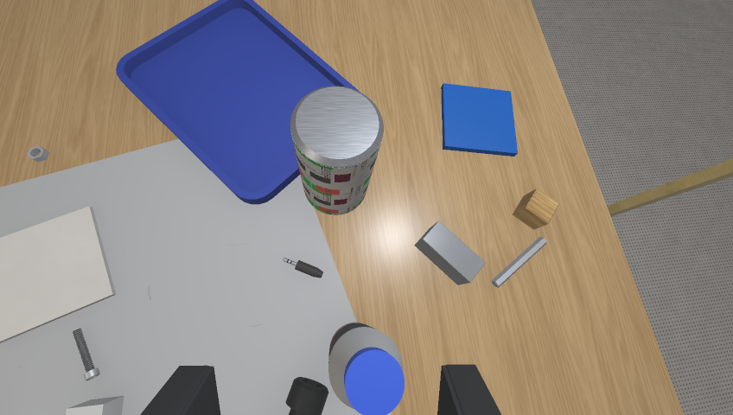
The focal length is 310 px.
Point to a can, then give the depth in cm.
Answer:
[336,146], 21.2 cm

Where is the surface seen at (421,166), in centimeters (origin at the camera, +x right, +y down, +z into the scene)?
(6.2, -4.6, 35.3)

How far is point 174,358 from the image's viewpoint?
10.60 inches

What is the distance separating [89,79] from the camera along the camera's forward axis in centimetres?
34.3

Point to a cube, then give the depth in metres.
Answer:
(536, 209), 0.321 metres

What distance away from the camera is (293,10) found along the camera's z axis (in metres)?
0.403

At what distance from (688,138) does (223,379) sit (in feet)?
6.769

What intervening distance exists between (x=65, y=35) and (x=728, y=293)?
6.709ft

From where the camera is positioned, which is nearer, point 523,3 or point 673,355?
point 523,3

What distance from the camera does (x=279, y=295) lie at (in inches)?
11.57

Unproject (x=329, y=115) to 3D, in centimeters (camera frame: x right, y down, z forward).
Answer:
(-2.6, -6.4, 21.9)

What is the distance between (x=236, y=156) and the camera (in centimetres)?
32.9

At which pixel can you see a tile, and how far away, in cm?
(51, 272), 27.5 cm

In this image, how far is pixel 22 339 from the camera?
0.262 m

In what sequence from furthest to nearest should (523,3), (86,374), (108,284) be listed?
(523,3) > (108,284) > (86,374)

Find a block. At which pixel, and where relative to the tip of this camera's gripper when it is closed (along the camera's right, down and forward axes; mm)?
(449, 254), offset (90, -15, 192)

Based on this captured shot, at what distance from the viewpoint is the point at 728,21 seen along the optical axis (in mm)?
1751

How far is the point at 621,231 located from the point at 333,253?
143.2 centimetres

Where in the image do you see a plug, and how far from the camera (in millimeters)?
(305, 268), 295 millimeters

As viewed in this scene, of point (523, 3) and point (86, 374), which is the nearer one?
point (86, 374)

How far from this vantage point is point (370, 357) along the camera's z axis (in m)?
0.159

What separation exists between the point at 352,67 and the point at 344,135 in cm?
20.9

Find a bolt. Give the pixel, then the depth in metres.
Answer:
(85,355), 0.257 metres
